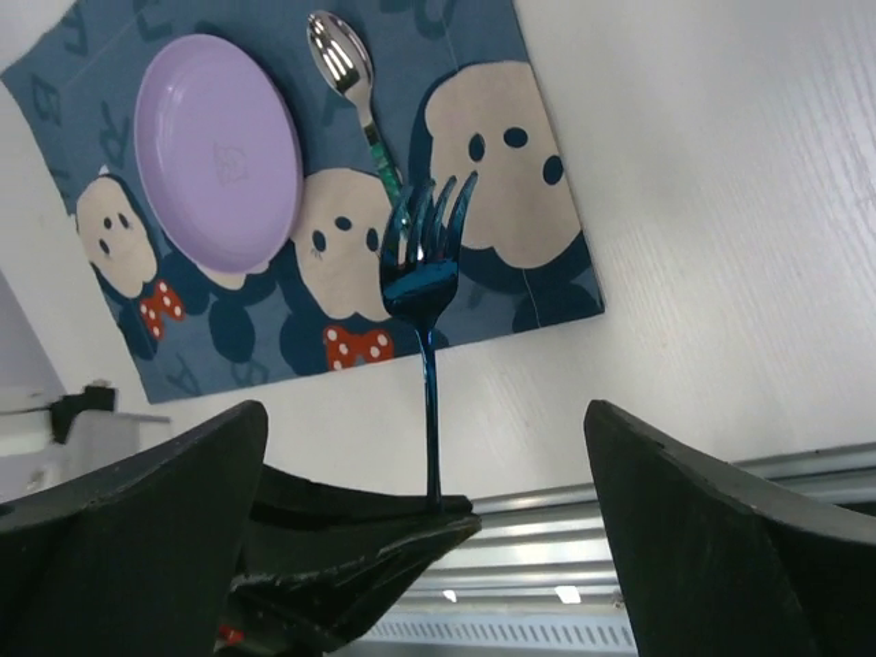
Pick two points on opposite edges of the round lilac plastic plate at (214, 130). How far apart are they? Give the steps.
Actual span: about 20.0 cm
Edges: (179, 38), (255, 268)
Apparent span = sqrt((255 - 179)^2 + (268 - 38)^2) = 242 px
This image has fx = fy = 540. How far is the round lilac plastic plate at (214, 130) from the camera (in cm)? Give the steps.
Depth = focal length * actual span / apparent span = 540 * 20.0 / 242 = 44.6 cm
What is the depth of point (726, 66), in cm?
29.4
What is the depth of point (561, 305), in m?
0.380
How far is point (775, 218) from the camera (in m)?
0.305
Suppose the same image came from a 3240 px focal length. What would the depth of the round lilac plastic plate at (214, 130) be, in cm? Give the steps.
Depth = focal length * actual span / apparent span = 3240 * 20.0 / 242 = 267.8 cm
